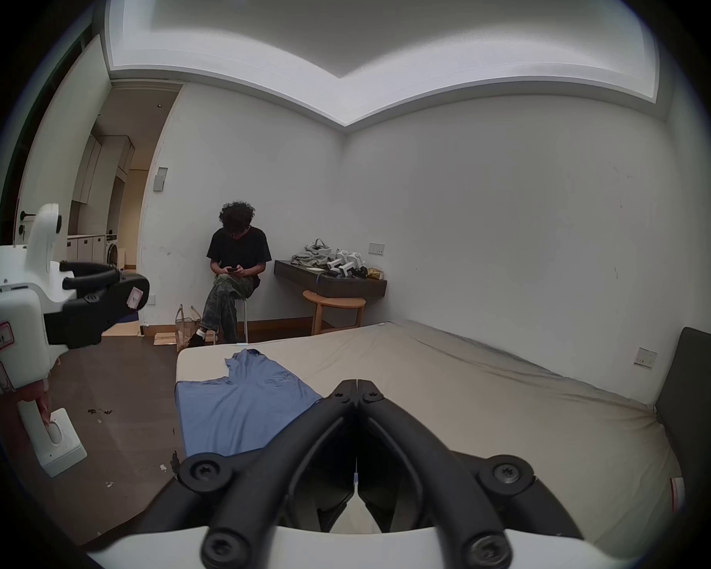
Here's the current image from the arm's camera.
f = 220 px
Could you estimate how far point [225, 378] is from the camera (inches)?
roughly 23.3 in
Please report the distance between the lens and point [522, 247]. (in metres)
roughly 1.050 m
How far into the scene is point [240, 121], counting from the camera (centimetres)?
roughly 151.8 cm
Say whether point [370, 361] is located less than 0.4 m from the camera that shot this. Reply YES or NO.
NO
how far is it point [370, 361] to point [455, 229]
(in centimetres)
roughly 106.7 cm
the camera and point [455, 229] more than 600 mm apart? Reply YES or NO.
YES
